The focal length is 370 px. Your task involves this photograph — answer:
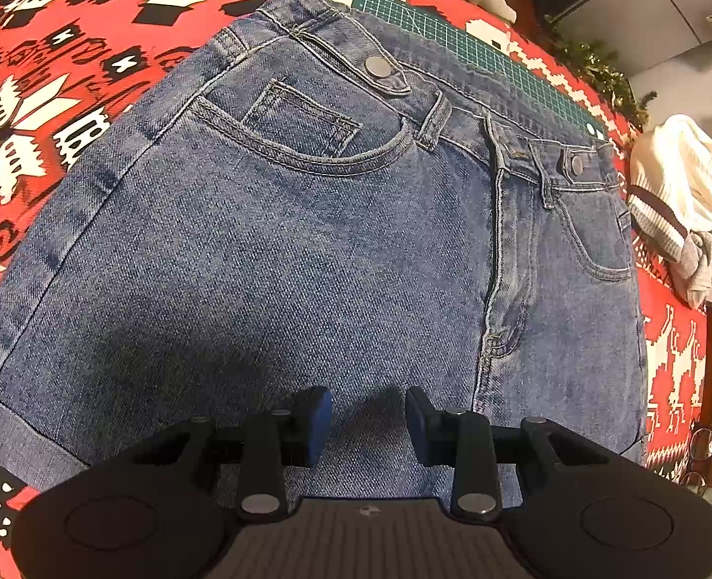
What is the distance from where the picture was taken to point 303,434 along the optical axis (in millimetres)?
97

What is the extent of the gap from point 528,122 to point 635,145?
0.203 m

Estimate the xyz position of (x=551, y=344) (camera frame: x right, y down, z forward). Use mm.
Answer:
(132, 36, 221)

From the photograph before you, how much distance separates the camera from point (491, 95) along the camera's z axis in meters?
0.231

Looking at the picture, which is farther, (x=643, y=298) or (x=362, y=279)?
(x=643, y=298)

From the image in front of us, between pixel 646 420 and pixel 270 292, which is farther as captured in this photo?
pixel 646 420

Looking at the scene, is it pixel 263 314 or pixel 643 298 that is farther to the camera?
pixel 643 298

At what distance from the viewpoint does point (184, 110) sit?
15.5cm

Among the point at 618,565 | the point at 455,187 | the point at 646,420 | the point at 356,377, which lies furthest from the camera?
the point at 646,420

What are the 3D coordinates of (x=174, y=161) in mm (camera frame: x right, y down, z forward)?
(-86, -61, 151)

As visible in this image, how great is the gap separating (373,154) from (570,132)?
0.716 feet

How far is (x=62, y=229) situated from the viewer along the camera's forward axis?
0.428ft

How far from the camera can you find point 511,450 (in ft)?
0.303

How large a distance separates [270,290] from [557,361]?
7.63 inches

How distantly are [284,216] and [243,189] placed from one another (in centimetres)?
2.4

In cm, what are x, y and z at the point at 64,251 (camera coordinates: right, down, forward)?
(-13.5, -2.0, 13.0)

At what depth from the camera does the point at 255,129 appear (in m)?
0.167

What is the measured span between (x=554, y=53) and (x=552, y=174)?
141.1 cm

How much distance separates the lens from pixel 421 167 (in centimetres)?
19.4

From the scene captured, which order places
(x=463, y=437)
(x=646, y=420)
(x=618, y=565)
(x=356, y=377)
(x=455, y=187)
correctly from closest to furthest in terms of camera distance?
1. (x=618, y=565)
2. (x=463, y=437)
3. (x=356, y=377)
4. (x=455, y=187)
5. (x=646, y=420)

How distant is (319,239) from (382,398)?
0.083 meters

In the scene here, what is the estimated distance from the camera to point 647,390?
279mm

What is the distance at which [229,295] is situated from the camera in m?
0.156
